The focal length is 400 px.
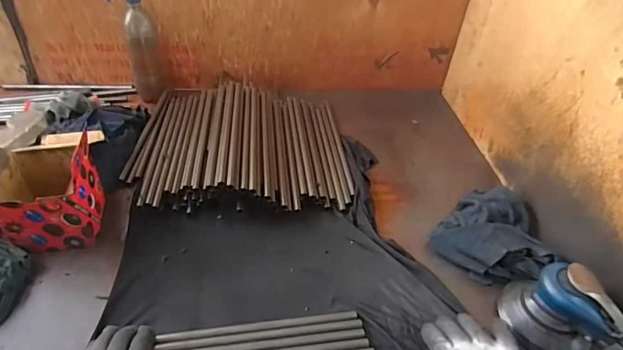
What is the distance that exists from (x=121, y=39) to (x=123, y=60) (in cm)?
5.7

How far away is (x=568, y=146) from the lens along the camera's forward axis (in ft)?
2.185

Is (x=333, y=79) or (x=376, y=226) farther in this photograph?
(x=333, y=79)

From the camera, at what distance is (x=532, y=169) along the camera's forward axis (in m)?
0.743

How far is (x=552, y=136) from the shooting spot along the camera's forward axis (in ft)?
2.297

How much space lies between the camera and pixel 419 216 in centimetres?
75.2

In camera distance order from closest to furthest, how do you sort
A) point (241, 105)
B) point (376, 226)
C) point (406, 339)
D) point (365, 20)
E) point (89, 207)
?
point (406, 339), point (89, 207), point (376, 226), point (241, 105), point (365, 20)

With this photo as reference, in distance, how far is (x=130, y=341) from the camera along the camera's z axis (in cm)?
50.1

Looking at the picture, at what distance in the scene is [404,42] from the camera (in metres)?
1.029

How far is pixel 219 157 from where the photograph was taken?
0.718 m

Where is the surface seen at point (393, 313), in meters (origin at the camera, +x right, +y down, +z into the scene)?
(0.117, 0.202, 0.595)

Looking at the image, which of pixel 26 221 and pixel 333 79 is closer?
pixel 26 221

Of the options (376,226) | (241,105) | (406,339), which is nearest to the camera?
(406,339)

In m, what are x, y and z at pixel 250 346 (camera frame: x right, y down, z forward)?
(-0.085, 0.236, 0.546)

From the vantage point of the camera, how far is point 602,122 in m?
0.605

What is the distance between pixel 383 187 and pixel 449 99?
1.273 feet

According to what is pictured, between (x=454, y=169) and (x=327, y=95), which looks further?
(x=327, y=95)

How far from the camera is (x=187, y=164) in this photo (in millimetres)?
768

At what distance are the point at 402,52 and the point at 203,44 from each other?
499mm

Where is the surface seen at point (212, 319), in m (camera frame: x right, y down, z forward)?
(-0.146, 0.211, 0.575)

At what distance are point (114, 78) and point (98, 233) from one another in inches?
20.79

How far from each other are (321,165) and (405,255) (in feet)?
0.820

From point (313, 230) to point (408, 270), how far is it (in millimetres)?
170
